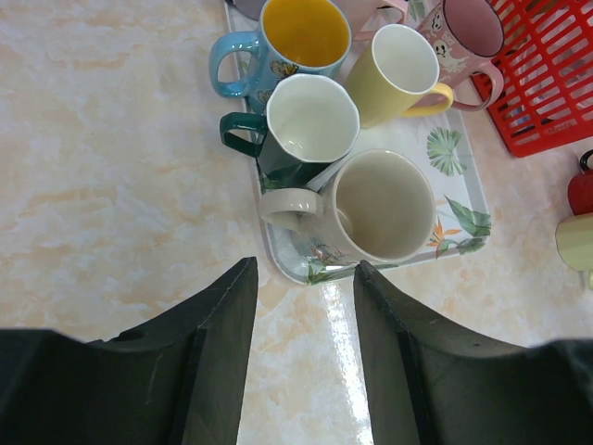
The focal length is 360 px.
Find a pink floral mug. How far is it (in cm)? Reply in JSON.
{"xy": [464, 31], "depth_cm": 39.1}
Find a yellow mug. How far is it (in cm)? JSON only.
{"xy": [394, 93], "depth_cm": 36.4}
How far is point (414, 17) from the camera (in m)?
0.537
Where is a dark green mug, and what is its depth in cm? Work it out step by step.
Location: (309, 125)
Edge pixels: (254, 157), (347, 96)
Apparent span = √((347 − 254)² + (157 − 96)²) = 111 px
Real span ≈ 10.8 cm
Depth = focal length × real span / apparent span = 360 × 10.8 / 111 = 35.0 cm
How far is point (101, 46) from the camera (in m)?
0.382
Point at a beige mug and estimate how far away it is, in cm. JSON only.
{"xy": [373, 212], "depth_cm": 36.4}
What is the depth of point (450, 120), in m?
0.511
